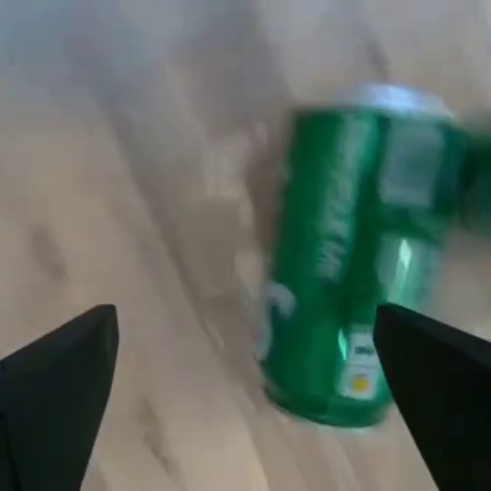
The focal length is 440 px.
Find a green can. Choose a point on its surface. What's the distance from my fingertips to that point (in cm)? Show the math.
Where the fingertips would meet: pixel (252, 322), depth ≈ 10.9 cm
Green can: pixel (375, 147), depth ≈ 14.4 cm
Forward = object depth - fingertip depth = 14.4 - 10.9 = 3.5 cm
Right of the fingertips ≈ 4.4 cm
Down from the fingertips ≈ -5.1 cm
Total distance = √(forward² + right² + down²) = √(3.5² + 4.4² + (-5.1)²) = 7.6 cm
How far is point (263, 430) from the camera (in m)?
0.237
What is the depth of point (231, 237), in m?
0.226
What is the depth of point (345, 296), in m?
0.149
